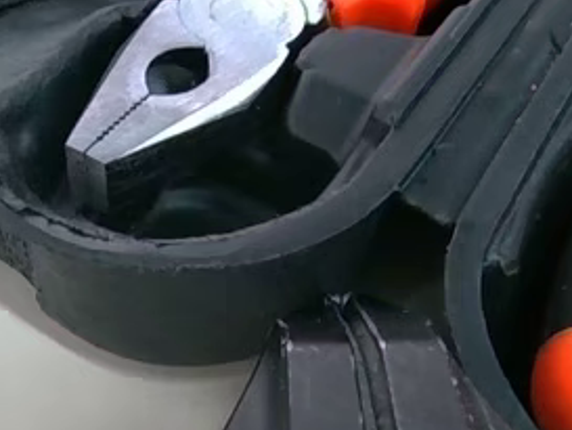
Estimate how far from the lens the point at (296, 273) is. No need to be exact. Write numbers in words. nine centimetres
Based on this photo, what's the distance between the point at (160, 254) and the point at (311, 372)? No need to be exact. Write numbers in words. two centimetres
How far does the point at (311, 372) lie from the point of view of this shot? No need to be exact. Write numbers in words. seven centimetres
